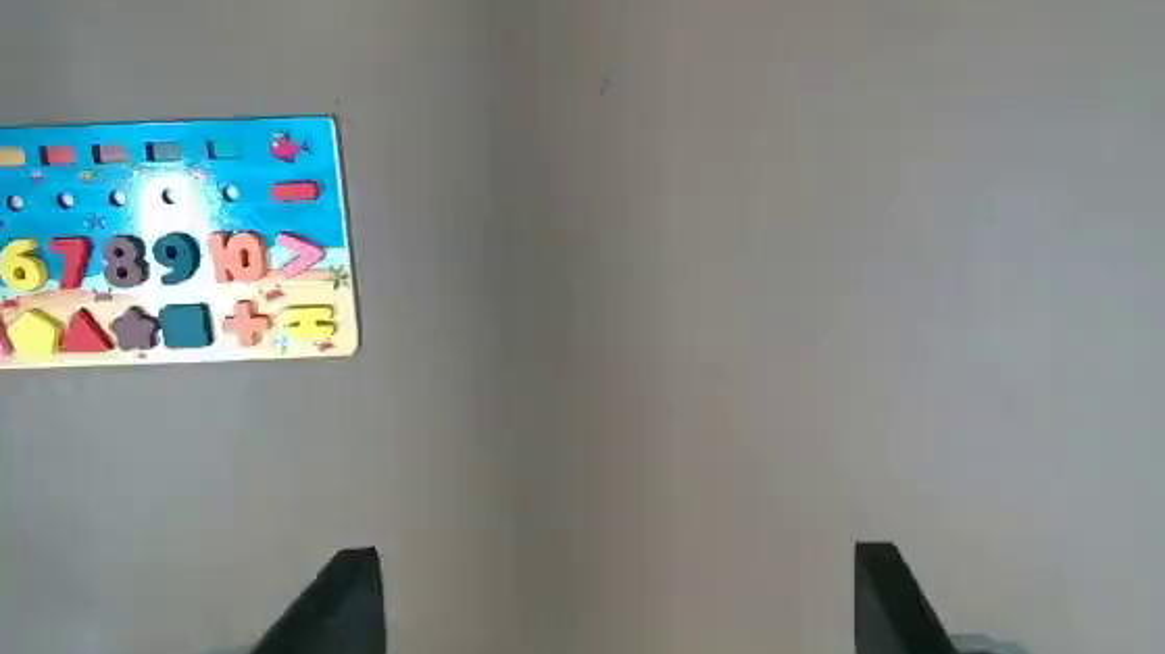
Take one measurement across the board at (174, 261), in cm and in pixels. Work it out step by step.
Real span ≈ 18.0 cm
Edge pixels: (169, 122), (179, 361)
Apparent span = sqrt((179 - 169)^2 + (361 - 122)^2) = 239 px
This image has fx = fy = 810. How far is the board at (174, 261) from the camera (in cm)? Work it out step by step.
Depth = focal length * real span / apparent span = 810 * 18.0 / 239 = 61.0 cm
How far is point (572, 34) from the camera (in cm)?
57.4
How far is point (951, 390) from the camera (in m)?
0.623
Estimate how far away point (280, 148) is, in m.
0.584
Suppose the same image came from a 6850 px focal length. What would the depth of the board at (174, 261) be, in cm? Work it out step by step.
Depth = focal length * real span / apparent span = 6850 * 18.0 / 239 = 515.9 cm
